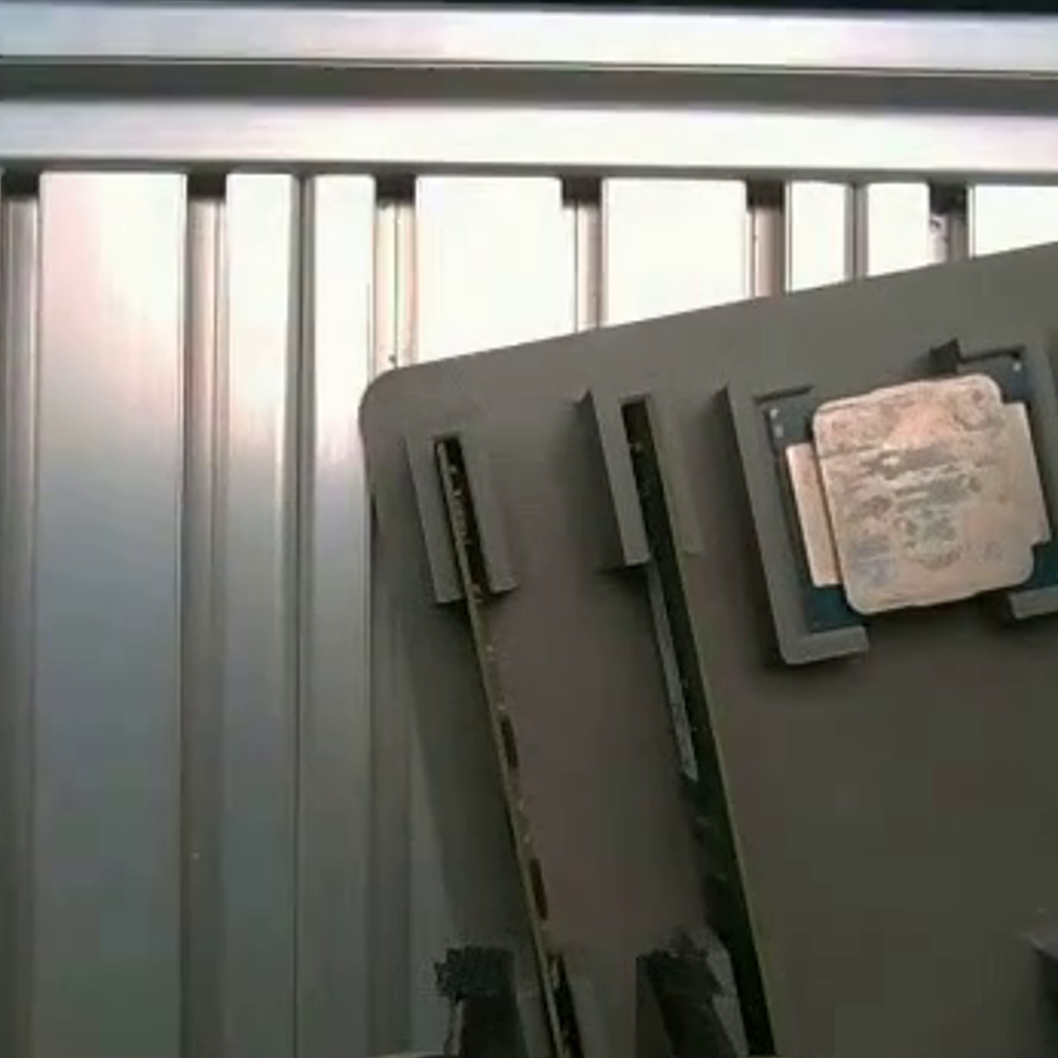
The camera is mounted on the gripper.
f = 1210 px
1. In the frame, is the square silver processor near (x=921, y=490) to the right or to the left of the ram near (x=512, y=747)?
Right.
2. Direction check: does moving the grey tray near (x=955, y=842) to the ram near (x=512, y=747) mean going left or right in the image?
Left.
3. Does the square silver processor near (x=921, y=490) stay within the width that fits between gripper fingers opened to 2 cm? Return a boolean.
False
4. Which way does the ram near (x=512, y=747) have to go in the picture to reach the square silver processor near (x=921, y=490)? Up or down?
Up.
